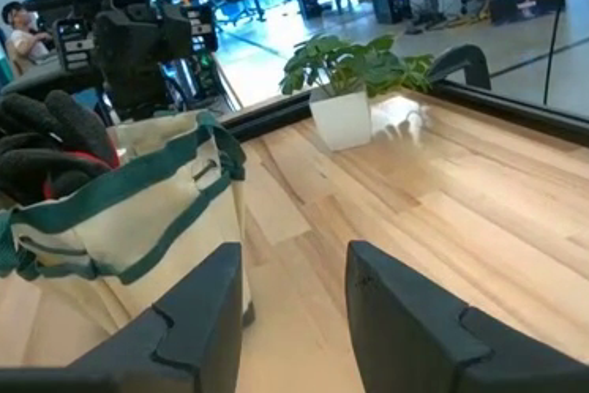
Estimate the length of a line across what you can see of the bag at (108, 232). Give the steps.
Physical size: about 17.3 cm
Endpoints: (22, 277), (242, 165)
Size in pixels = sqrt((242 - 22)^2 + (277 - 165)^2) = 247 px
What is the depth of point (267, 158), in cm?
66.9
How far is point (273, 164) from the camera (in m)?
0.64
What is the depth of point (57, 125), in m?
0.34
